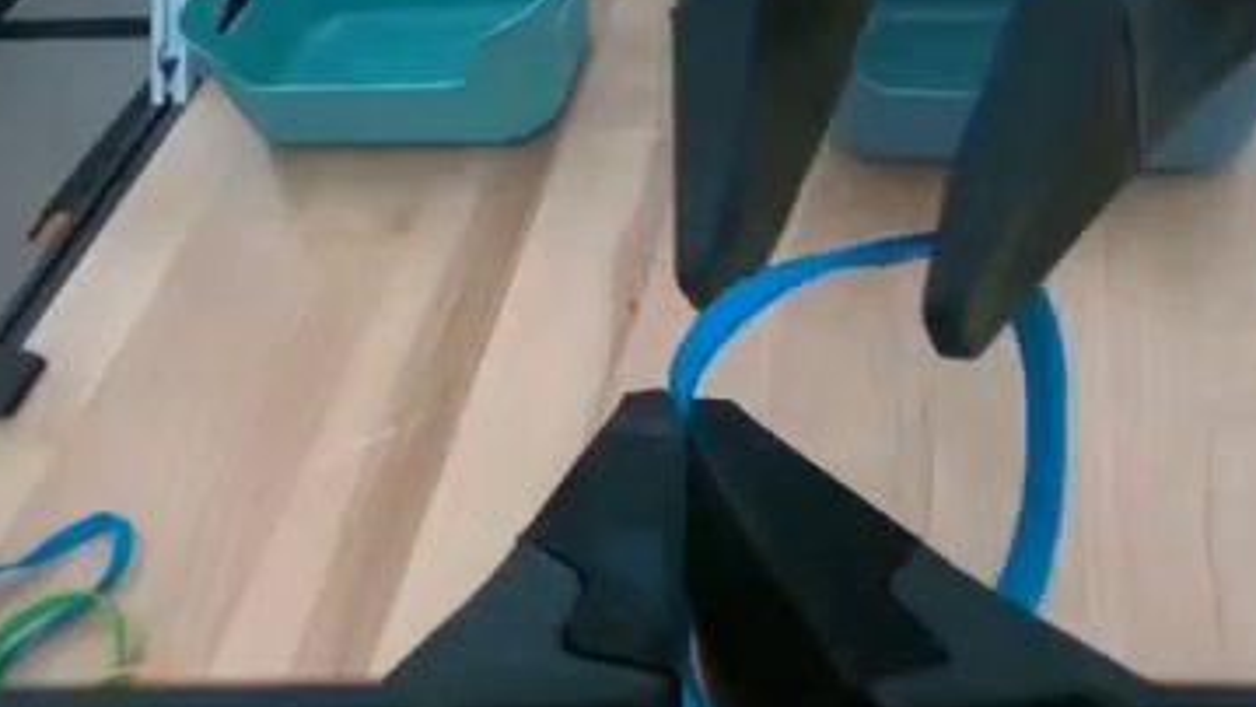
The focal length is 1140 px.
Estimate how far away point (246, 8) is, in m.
0.478
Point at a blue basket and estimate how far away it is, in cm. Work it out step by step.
Position in the image: (379, 15)
Edge pixels: (183, 14), (586, 14)
Size in the image = 586 - 183 = 403 px
True size ≈ 16.3 cm
Distance from the camera = focal length × true size / size in the image = 1140 × 16.3 / 403 = 46.1 cm
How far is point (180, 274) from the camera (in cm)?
42.6
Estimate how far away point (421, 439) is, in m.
0.349
